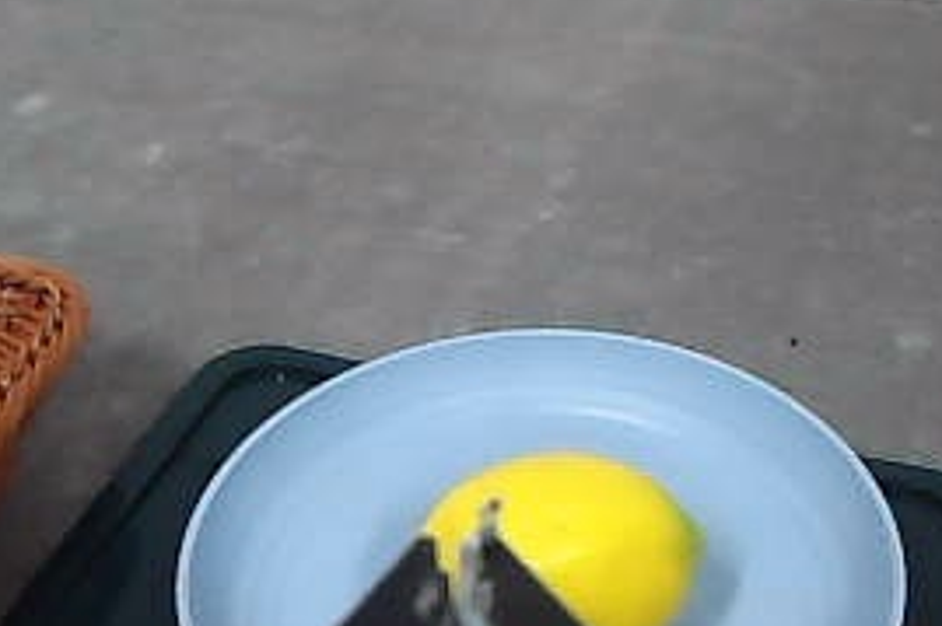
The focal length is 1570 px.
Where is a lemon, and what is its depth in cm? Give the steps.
Position in the image: (586, 522)
Edges: (464, 482), (687, 591)
Size in pixels = √((687 − 464)² + (591 − 482)²) = 248 px
True size ≈ 6.5 cm
Depth = focal length × true size / size in pixels = 1570 × 6.5 / 248 = 41.1 cm
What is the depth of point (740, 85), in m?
0.70
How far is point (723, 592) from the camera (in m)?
0.45
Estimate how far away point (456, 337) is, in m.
0.56
